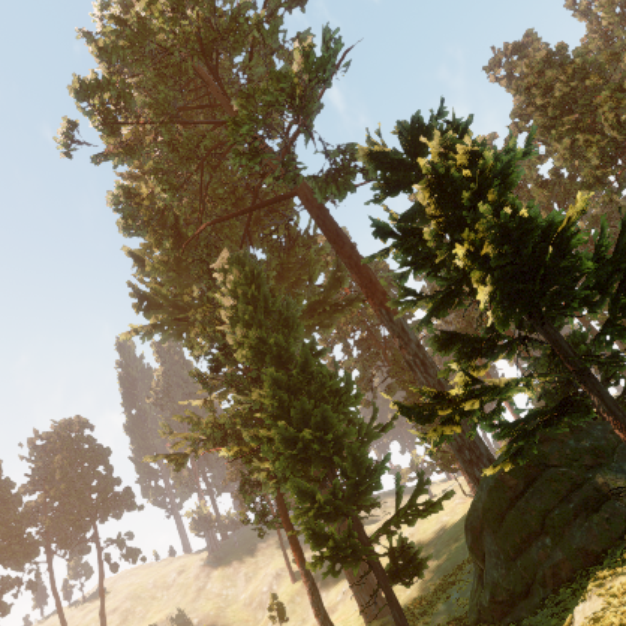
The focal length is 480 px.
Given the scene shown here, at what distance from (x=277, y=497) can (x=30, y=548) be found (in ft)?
154

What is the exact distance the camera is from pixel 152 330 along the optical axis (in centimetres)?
4223

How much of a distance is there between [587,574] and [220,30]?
35.8 metres

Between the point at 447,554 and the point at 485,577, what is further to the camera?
the point at 447,554

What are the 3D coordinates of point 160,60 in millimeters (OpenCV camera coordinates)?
(-11191, -17879, 36666)

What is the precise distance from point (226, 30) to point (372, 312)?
1167 inches

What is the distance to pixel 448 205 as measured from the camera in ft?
49.1

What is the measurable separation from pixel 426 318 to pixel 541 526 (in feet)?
31.9

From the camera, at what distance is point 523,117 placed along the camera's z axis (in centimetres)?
5705

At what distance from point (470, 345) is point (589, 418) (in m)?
4.33

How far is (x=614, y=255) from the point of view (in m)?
15.4

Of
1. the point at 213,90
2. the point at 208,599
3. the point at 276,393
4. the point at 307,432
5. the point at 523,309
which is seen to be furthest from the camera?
the point at 208,599

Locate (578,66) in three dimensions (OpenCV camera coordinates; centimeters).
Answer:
(1818, -1664, 3782)

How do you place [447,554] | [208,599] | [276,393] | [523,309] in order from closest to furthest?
[523,309] → [276,393] → [447,554] → [208,599]

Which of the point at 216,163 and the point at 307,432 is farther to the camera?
the point at 216,163

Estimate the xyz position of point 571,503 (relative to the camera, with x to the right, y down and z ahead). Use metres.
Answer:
(10.29, 7.77, 19.30)

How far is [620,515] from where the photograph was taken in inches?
709

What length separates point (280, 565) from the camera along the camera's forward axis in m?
67.9

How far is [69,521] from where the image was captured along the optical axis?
57315 mm

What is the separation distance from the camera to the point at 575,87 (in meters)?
39.1

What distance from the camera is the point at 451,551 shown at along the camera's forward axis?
1440 inches

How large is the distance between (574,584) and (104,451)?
64323 millimetres
